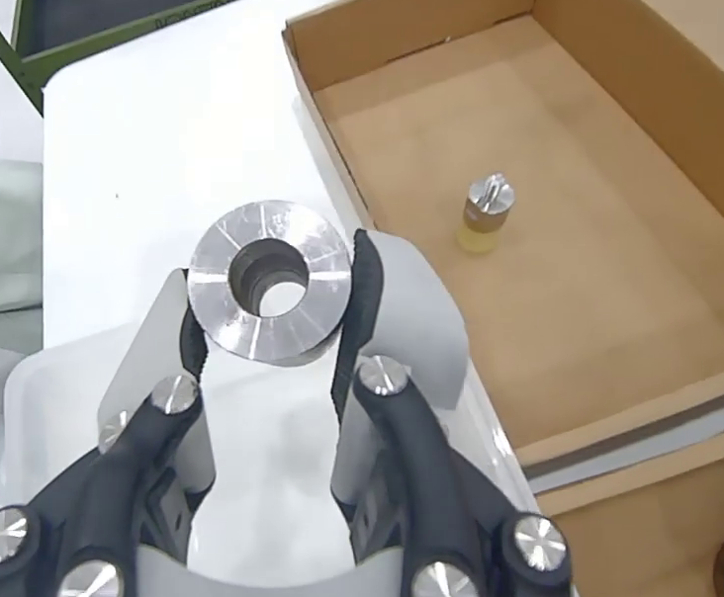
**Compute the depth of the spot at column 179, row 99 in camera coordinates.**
Roughly 39.9 cm

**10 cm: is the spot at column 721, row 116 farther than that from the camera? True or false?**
True

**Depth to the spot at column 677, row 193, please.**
Roughly 31.5 cm

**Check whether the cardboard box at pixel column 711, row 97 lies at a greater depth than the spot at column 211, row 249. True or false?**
True

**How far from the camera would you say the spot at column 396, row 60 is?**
Roughly 38.7 cm

